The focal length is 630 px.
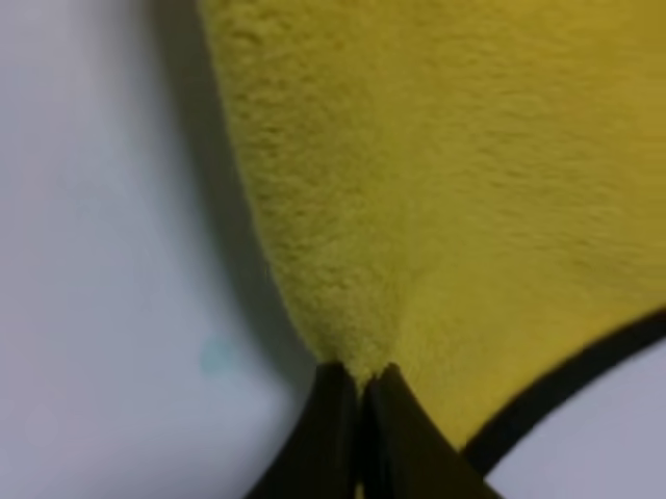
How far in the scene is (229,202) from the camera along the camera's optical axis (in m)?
0.138

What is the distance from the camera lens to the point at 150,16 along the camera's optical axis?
0.127m

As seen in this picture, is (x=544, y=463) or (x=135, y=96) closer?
(x=135, y=96)

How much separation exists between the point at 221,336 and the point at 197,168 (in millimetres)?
38

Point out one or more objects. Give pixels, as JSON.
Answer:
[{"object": "cloth", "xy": [468, 156]}]

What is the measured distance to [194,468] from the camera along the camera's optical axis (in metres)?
0.148

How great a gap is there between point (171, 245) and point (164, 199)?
11 mm

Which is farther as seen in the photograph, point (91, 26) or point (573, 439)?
point (573, 439)

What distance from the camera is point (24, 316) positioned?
0.136m

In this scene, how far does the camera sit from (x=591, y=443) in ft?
0.545

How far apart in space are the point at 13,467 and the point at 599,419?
0.466 ft

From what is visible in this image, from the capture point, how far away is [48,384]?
0.460 feet

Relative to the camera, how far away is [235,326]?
145 mm

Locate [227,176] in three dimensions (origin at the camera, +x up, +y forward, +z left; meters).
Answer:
(0.016, 0.137, 0.023)

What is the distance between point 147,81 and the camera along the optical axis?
0.130 meters

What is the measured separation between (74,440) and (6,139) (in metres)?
0.067

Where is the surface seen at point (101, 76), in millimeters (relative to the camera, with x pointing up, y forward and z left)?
(35, 128, 47)
